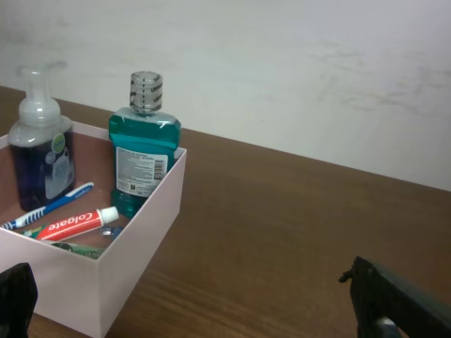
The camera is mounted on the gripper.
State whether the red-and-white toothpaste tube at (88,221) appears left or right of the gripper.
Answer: Left
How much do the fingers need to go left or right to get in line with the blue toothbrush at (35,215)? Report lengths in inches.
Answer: 6.8 inches left
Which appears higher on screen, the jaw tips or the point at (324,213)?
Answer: The point at (324,213)
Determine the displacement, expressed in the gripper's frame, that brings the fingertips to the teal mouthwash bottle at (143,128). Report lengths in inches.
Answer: 1.6 inches left, 0.9 inches down, 9.1 inches forward
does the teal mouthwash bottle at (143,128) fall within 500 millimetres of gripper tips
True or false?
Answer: True
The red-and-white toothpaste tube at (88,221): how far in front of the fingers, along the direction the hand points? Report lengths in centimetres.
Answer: 21.5 centimetres
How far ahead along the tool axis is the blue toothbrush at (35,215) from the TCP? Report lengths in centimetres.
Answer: 22.7 centimetres
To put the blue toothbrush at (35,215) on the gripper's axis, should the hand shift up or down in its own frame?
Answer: Down
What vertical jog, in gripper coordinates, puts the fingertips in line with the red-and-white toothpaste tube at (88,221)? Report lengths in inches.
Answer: 5.0 inches down
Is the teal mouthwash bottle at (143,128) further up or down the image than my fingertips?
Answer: Up
